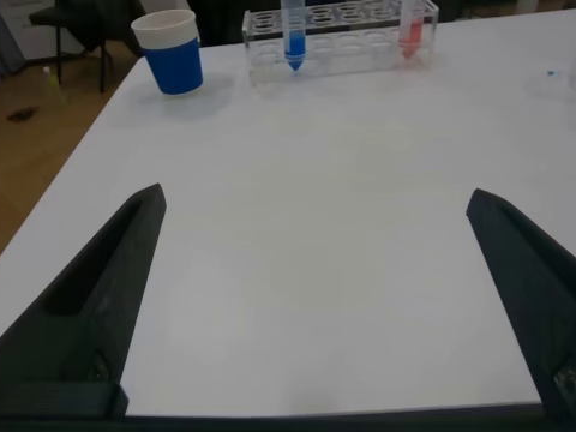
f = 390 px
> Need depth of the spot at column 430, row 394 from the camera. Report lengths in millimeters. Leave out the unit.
213
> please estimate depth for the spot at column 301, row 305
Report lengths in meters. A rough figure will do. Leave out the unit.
0.26
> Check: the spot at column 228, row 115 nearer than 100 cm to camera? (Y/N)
Y
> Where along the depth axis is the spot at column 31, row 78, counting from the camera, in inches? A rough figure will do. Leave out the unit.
101
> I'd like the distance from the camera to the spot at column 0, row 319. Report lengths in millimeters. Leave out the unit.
273
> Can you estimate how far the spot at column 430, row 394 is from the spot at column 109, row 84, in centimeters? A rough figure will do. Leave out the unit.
261
